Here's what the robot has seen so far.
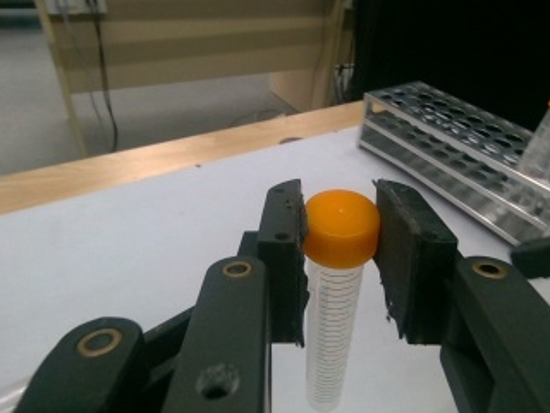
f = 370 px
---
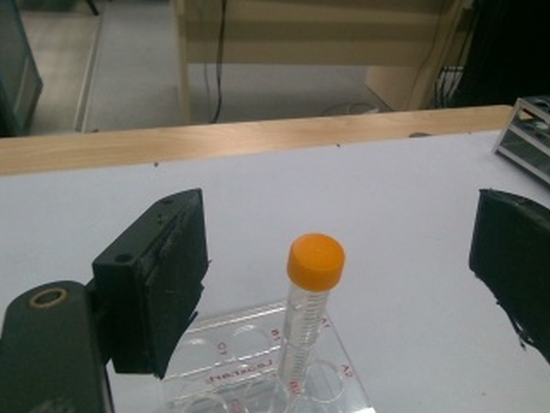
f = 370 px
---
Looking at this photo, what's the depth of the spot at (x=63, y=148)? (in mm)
~411 mm
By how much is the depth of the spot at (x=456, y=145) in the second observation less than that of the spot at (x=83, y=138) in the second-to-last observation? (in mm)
1058 mm
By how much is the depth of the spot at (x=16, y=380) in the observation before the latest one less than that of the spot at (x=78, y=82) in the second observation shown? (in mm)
1768 mm
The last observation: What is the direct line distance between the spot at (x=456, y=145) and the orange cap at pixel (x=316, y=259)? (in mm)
~396 mm
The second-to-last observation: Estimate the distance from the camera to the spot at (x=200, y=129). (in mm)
~1908 mm
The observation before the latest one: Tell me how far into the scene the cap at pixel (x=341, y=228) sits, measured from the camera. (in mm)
~90 mm
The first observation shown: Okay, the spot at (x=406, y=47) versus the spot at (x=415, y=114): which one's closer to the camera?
the spot at (x=415, y=114)
